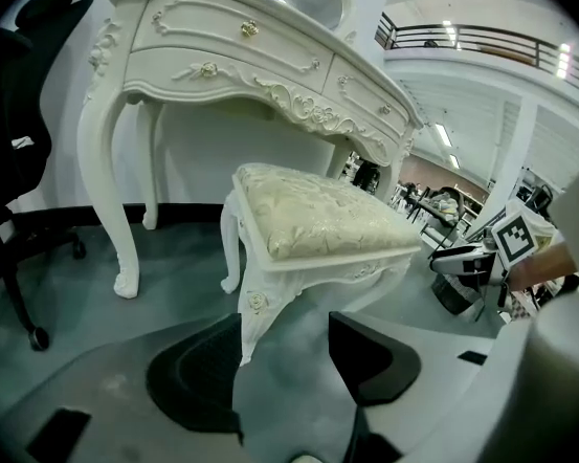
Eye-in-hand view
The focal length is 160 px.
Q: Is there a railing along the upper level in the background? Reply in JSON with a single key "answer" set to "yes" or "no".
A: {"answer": "yes"}
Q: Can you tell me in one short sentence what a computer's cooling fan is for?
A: It moves air through the computer to keep its parts from overheating.
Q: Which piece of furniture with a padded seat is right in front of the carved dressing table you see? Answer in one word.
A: Stool
Q: Tell me the distance from the viewpoint to the stool at 314,221. Tell me briefly.
A: I'd say 6.5 inches.
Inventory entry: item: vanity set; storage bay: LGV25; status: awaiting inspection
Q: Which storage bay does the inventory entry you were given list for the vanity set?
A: The vanity set is listed in storage bay LGV25.
Q: How far is pixel 281,208 from me, looking through this camera? Tell me briefly.
A: Pixel 281,208 sits about 6.6 inches away.
Q: Who is nearer to the camera, pixel 360,98 or pixel 315,154? Tell me briefly.
A: Looks like pixel 360,98.
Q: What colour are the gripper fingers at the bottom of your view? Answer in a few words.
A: Black
Q: Tell me the distance between the camera and pixel 308,332. Tell me briefly.
A: Close to 18.0 inches.
